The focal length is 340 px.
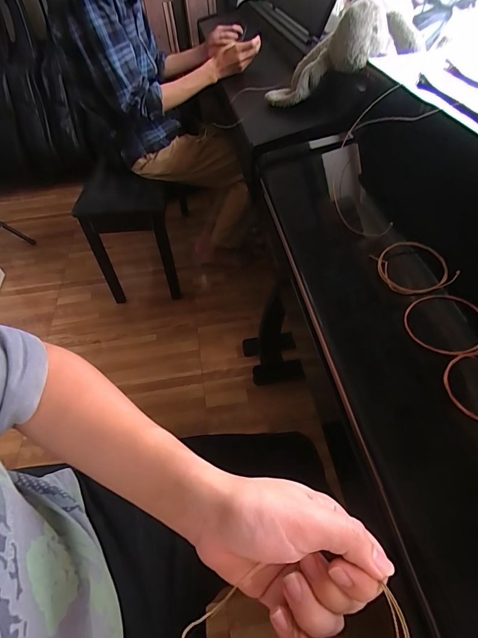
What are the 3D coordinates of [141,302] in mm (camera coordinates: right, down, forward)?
(-443, -77, 1525)

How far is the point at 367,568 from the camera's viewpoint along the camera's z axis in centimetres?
18.4

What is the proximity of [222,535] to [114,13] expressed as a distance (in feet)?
4.657

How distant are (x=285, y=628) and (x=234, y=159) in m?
1.335

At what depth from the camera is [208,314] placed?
4.672ft

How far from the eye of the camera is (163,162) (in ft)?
4.061

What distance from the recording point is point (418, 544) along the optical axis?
3.747ft

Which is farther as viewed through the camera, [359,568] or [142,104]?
[142,104]

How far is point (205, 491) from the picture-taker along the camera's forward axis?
211 mm

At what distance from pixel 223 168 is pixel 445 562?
5.078ft

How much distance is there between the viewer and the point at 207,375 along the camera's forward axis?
123.5 centimetres

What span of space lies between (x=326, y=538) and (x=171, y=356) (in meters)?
1.166

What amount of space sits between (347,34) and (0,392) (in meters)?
0.842

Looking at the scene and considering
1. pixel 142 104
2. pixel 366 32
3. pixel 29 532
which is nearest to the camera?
pixel 29 532

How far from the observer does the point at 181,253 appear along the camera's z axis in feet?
5.540

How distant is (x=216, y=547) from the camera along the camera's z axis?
207mm

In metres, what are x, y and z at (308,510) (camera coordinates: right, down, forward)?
(0.040, 0.109, 0.191)

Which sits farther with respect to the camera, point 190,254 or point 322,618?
point 190,254

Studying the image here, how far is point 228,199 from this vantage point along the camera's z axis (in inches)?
55.48

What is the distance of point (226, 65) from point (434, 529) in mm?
1655

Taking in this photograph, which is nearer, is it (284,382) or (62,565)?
(62,565)

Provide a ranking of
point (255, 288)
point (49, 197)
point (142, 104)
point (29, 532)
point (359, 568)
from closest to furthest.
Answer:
point (359, 568)
point (29, 532)
point (142, 104)
point (255, 288)
point (49, 197)

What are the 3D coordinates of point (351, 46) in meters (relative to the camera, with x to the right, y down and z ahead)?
(0.219, -0.535, 0.665)
